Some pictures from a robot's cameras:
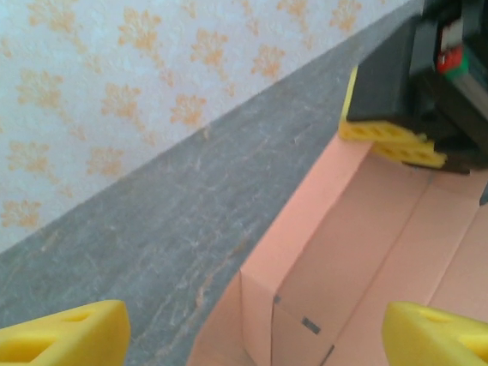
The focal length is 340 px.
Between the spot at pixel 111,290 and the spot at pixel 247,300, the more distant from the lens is the spot at pixel 111,290.
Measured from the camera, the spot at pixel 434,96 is 0.122 m away.
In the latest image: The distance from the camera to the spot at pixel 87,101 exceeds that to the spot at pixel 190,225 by 0.067 m.
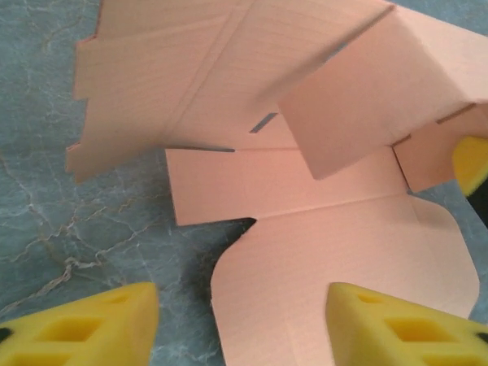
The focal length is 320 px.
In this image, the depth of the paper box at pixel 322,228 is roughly 0.192 m.
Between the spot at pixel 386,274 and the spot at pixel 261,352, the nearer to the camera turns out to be the spot at pixel 261,352.
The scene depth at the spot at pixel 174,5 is 0.067 m.
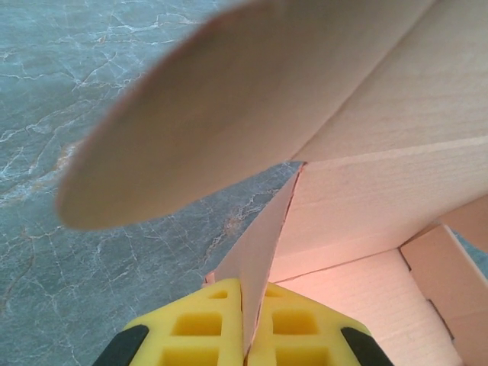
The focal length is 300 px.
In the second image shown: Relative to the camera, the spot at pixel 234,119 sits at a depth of 0.138 m.
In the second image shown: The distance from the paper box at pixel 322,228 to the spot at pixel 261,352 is 0.078 m.
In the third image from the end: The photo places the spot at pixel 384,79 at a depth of 0.153 m.
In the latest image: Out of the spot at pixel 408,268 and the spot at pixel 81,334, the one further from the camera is the spot at pixel 408,268.
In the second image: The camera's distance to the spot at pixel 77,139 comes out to 0.148 m.
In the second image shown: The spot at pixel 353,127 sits 0.096 m from the camera.
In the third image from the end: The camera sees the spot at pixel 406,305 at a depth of 0.083 m.
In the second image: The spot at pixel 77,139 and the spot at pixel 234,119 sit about 0.075 m from each other.
